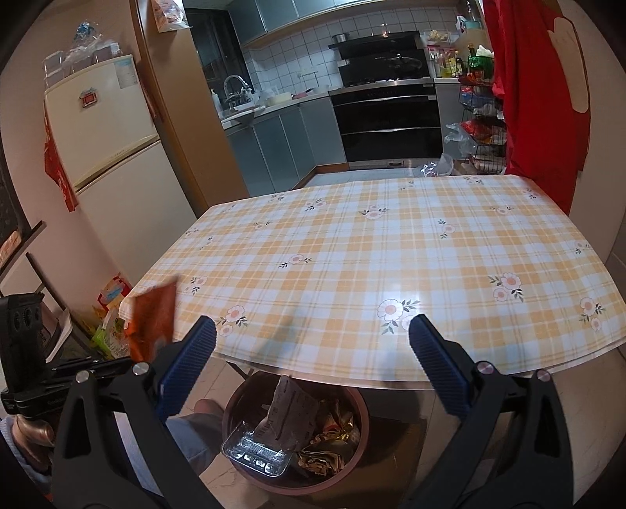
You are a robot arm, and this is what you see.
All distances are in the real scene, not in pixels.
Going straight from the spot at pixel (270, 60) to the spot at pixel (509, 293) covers 3.08 m.
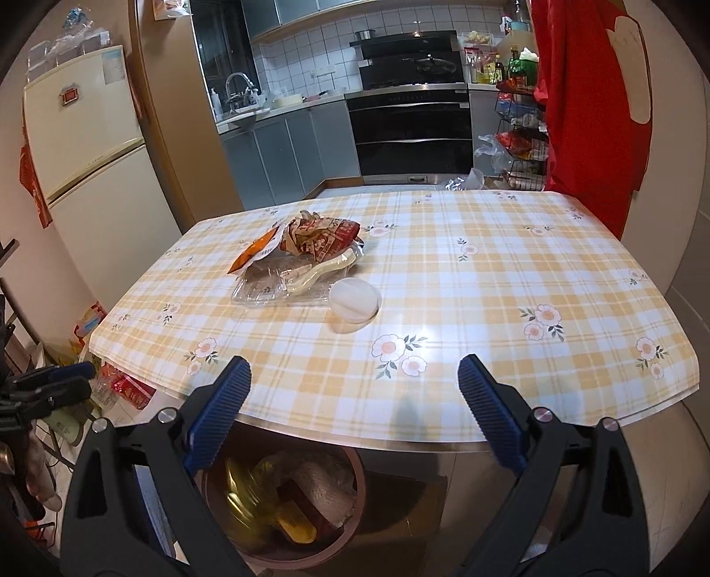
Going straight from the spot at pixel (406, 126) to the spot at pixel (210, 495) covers 2.17 m.
